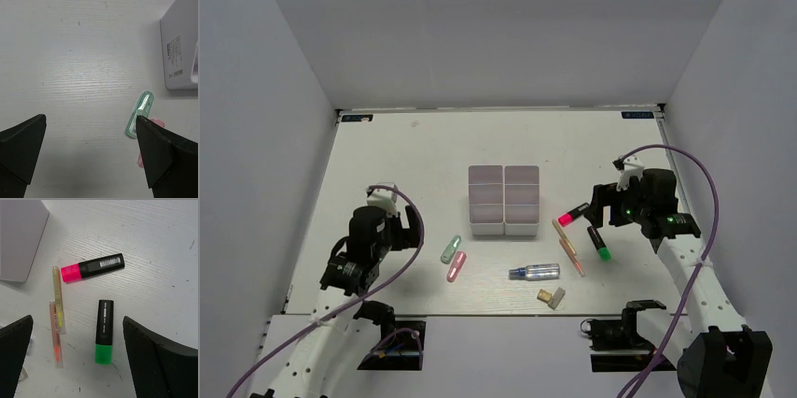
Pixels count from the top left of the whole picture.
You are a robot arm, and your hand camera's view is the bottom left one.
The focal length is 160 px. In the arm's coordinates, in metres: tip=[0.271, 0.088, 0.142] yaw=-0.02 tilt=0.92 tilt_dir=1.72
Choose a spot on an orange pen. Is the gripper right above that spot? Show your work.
Orange pen: pixel (55, 342)
Spot straight below the gripper: (96, 312)
Gap right in the picture: about -0.073 m
Gap up in the picture: about -0.054 m
Picture right, in the arm's axes = (cos(yaw), sin(yaw)) = (cos(-0.02), sin(-0.02)) = (1.000, -0.020)
Picture up, in the arm's axes = (-sin(yaw), cos(yaw)) = (0.020, 1.000)
Move = gap right * picture right + gap up * picture up = -0.073 * (1.000, -0.020) + (-0.054) * (0.020, 1.000) = (-0.074, -0.053) m
New position = tip + move = (0.271, 0.088) + (-0.074, -0.053) = (0.197, 0.035) m
Distance to move = sqrt((-0.074)^2 + (-0.053)^2) = 0.091 m
Lined up (within 0.02 m)? 0.091 >= 0.02, so no
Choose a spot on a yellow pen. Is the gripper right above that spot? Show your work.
Yellow pen: pixel (57, 299)
Spot straight below the gripper: (96, 312)
Gap right in the picture: about -0.067 m
Gap up in the picture: about 0.023 m
Picture right, in the arm's axes = (cos(yaw), sin(yaw)) = (cos(-0.02), sin(-0.02)) = (1.000, -0.020)
Picture up, in the arm's axes = (-sin(yaw), cos(yaw)) = (0.020, 1.000)
Move = gap right * picture right + gap up * picture up = -0.067 * (1.000, -0.020) + 0.023 * (0.020, 1.000) = (-0.067, 0.024) m
New position = tip + move = (0.271, 0.088) + (-0.067, 0.024) = (0.204, 0.112) m
Distance to move = sqrt((-0.067)^2 + 0.024^2) = 0.071 m
Lined up (within 0.02 m)? 0.071 >= 0.02, so no
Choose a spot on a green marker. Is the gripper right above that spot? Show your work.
Green marker: pixel (104, 331)
Spot straight below the gripper: (96, 312)
Gap right in the picture: about 0.014 m
Gap up in the picture: about -0.030 m
Picture right, in the arm's axes = (cos(yaw), sin(yaw)) = (cos(-0.02), sin(-0.02)) = (1.000, -0.020)
Picture up, in the arm's axes = (-sin(yaw), cos(yaw)) = (0.020, 1.000)
Move = gap right * picture right + gap up * picture up = 0.014 * (1.000, -0.020) + (-0.030) * (0.020, 1.000) = (0.013, -0.030) m
New position = tip + move = (0.271, 0.088) + (0.013, -0.030) = (0.284, 0.058) m
Distance to move = sqrt(0.013^2 + (-0.030)^2) = 0.033 m
Lined up (within 0.02 m)? 0.033 >= 0.02, so no
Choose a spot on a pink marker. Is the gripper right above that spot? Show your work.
Pink marker: pixel (92, 267)
Spot straight below the gripper: (96, 312)
Gap right in the picture: about -0.005 m
Gap up in the picture: about 0.074 m
Picture right, in the arm's axes = (cos(yaw), sin(yaw)) = (cos(-0.02), sin(-0.02)) = (1.000, -0.020)
Picture up, in the arm's axes = (-sin(yaw), cos(yaw)) = (0.020, 1.000)
Move = gap right * picture right + gap up * picture up = -0.005 * (1.000, -0.020) + 0.074 * (0.020, 1.000) = (-0.004, 0.074) m
New position = tip + move = (0.271, 0.088) + (-0.004, 0.074) = (0.267, 0.162) m
Distance to move = sqrt((-0.004)^2 + 0.074^2) = 0.074 m
Lined up (within 0.02 m)? 0.074 >= 0.02, so no
